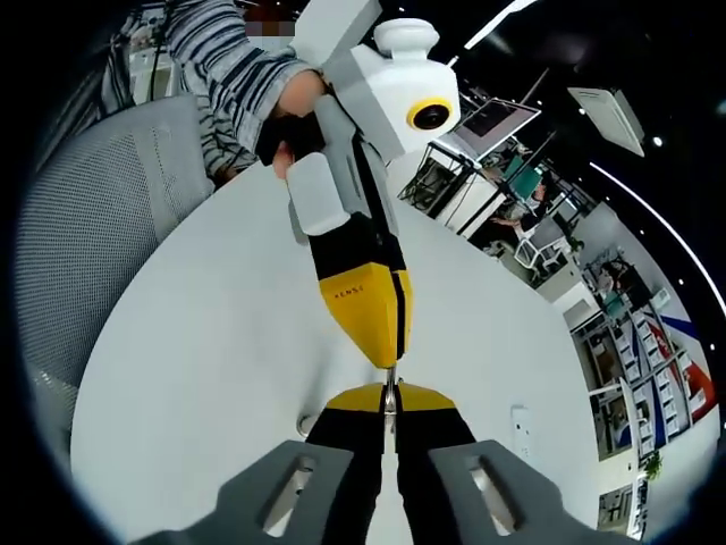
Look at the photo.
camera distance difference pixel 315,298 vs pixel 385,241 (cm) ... 14.3
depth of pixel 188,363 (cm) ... 15.3
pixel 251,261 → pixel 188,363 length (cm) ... 14.0
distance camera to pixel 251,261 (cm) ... 25.4
